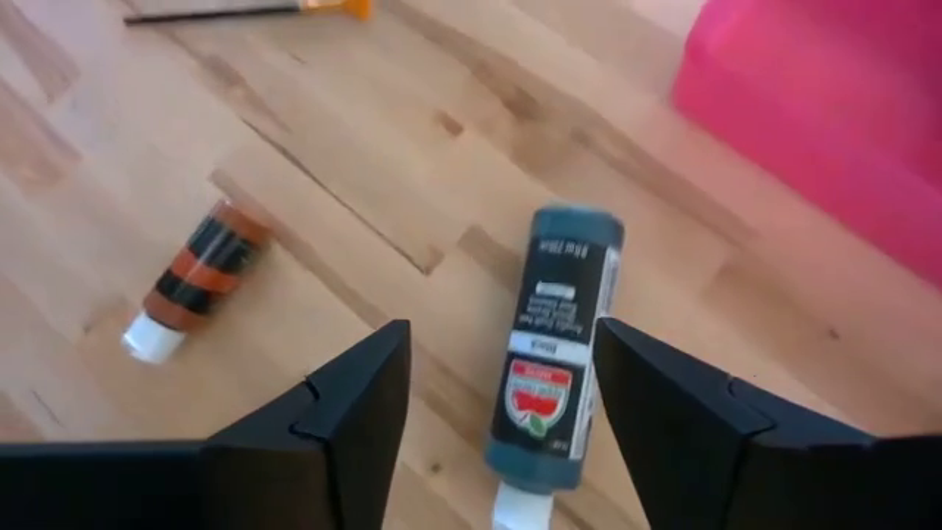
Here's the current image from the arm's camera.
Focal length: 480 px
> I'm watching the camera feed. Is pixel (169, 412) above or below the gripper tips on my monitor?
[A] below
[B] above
A
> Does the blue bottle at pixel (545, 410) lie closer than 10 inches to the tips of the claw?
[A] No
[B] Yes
B
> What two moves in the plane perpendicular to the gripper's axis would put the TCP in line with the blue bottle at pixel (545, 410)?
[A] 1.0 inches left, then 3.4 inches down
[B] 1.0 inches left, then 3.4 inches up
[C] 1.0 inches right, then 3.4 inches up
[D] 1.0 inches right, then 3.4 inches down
D
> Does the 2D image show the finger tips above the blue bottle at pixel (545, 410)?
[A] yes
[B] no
A
